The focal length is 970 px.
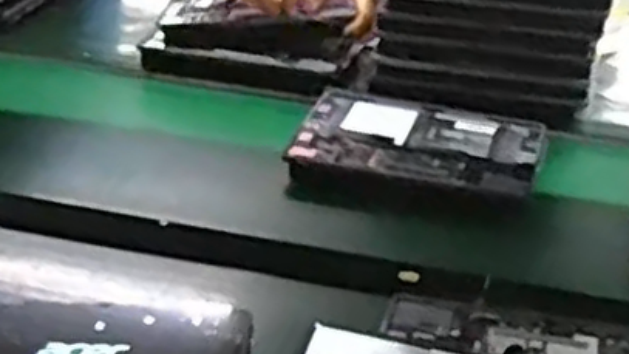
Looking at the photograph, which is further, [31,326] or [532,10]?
[532,10]

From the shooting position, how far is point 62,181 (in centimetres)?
125.8

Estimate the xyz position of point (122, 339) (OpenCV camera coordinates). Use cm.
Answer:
(-15.3, 13.0, 77.5)

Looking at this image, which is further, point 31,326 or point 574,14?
point 574,14

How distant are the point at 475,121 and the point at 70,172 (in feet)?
1.744

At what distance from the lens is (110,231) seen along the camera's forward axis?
934 millimetres

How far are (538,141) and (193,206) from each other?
1.420 ft

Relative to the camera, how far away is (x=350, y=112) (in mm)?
1086

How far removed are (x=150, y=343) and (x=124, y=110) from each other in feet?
1.757

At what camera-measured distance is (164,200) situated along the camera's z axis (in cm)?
122.6

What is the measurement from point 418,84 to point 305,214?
0.853 ft

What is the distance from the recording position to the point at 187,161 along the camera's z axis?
1221mm

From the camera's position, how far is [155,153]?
48.57 inches

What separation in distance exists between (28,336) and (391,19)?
0.574 meters

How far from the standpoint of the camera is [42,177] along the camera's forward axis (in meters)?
1.266

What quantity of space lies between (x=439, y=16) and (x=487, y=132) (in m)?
0.164

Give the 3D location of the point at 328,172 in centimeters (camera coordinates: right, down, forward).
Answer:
(1.4, -0.5, 99.5)

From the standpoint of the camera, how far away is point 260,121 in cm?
119.7

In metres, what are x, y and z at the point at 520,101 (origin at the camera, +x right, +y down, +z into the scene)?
(0.243, -0.089, 1.142)

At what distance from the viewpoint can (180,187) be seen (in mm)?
1219
